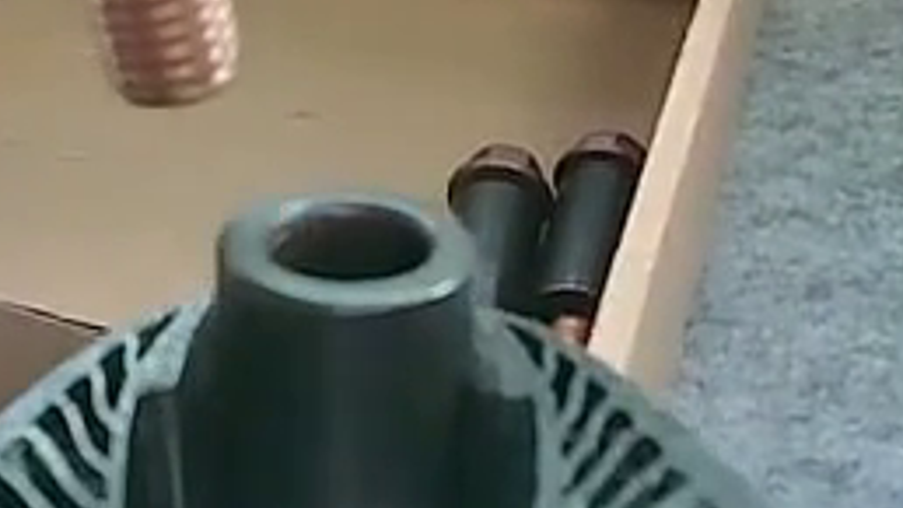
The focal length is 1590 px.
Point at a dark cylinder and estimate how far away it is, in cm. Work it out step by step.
Location: (330, 366)
Edges: (195, 445), (450, 466)
Apparent size = sqrt((450 - 195)**2 + (466 - 445)**2) = 256 px
Physical size ~ 1.8 cm
Distance from the camera = focal length * physical size / apparent size = 1590 * 1.8 / 256 = 11.2 cm
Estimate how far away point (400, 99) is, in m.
0.351
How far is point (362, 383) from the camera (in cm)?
11.0
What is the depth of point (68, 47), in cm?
37.2
